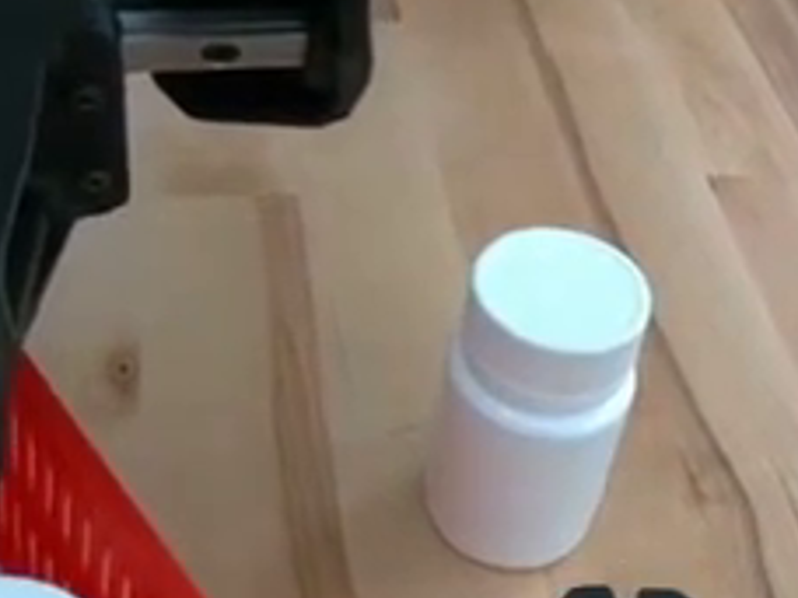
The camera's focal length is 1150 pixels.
hey, quick one: which side does the bottle located at <544, 351> need to scoot toward to be centred horizontally in the picture?
Left.
Is the bottle located at <544, 351> under 2 centimeters across?
No.
